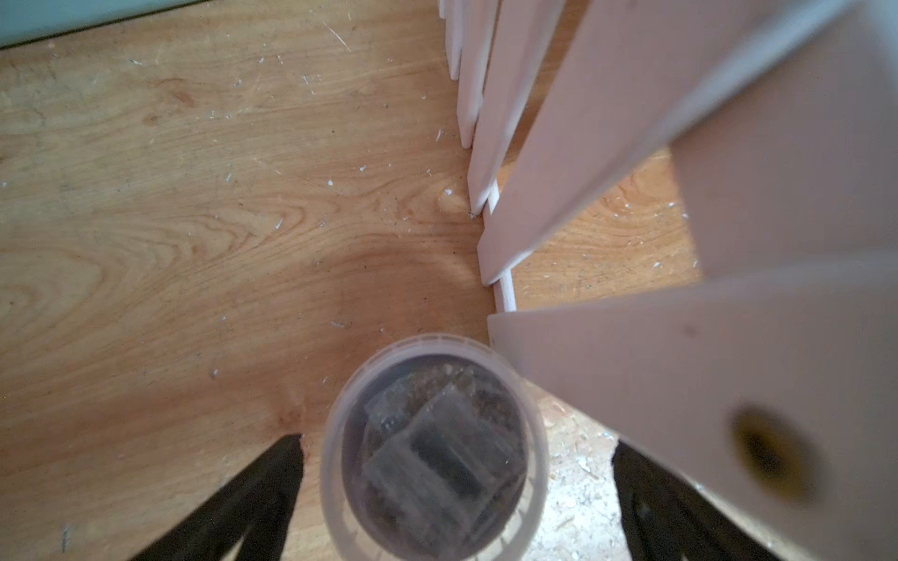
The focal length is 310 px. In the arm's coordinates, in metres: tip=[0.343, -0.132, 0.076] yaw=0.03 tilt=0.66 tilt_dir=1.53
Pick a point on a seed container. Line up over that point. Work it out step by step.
Seed container: at (435, 451)
Spot straight below the gripper: (454, 446)
Error right in the image ≈ -0.006 m
Error up in the image ≈ -0.002 m
Image right, in the arm's axes = (cos(yaw), sin(yaw)) = (cos(0.03), sin(0.03)) = (1.000, 0.030)
Image up, in the arm's axes = (-sin(yaw), cos(yaw)) = (-0.030, 1.000)
Move = error right × image right + error up × image up = -0.006 × (1.000, 0.030) + (-0.002) × (-0.030, 1.000) = (-0.006, -0.002) m
Target = tip + move = (0.343, -0.132) + (-0.006, -0.002) = (0.337, -0.134) m
Distance to move = √((-0.006)² + (-0.002)²) = 0.006 m
Lined up already (within 0.02 m)? 0.006 < 0.02, so yes
